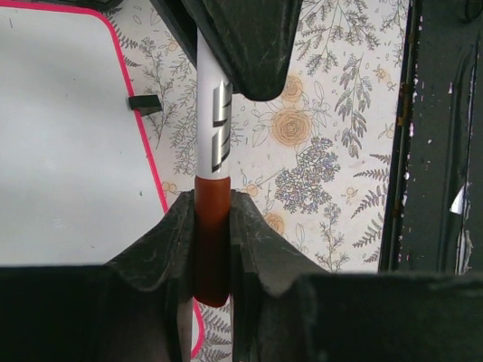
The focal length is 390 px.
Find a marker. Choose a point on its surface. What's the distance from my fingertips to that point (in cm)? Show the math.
Where the fingertips would meet: pixel (217, 201), depth: about 14.9 cm
Marker: pixel (214, 87), depth: about 10.7 cm
Ahead = object depth - fingertip depth = 10.7 - 14.9 = -4.2 cm
Right of the fingertips: about 0.0 cm
Down from the fingertips: about -3.7 cm
Straight-line distance = sqrt(ahead^2 + right^2 + down^2) = sqrt((-4.2)^2 + 0.0^2 + (-3.7)^2) = 5.6 cm
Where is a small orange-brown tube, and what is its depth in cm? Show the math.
Location: (212, 189)
Edge pixels: (212, 180), (212, 306)
Size in pixels = 306 - 180 = 126 px
True size: about 3.9 cm
Depth = focal length * true size / size in pixels = 390 * 3.9 / 126 = 12.1 cm
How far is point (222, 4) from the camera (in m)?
0.09
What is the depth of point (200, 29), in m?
0.10
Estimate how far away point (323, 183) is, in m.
0.41
